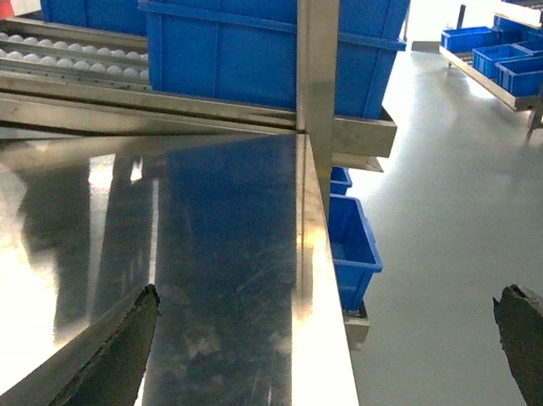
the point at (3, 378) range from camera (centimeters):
32.5
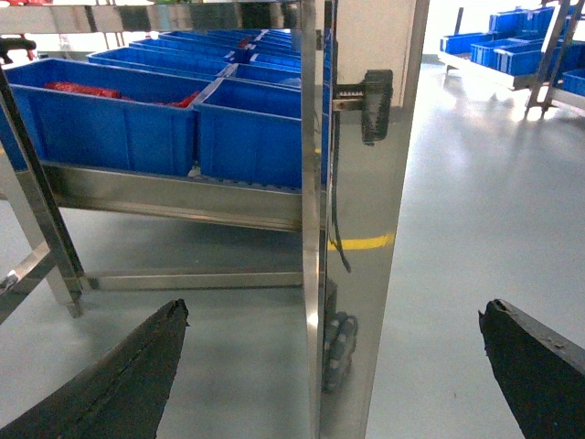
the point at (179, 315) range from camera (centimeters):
9.3
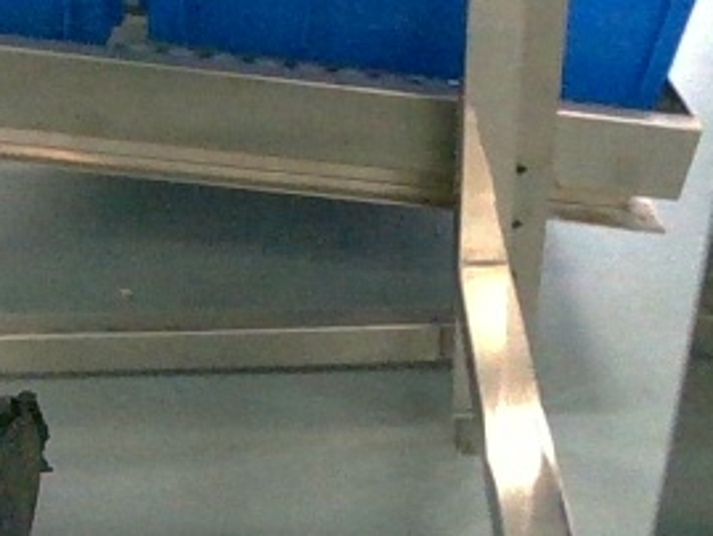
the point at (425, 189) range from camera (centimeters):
88.5
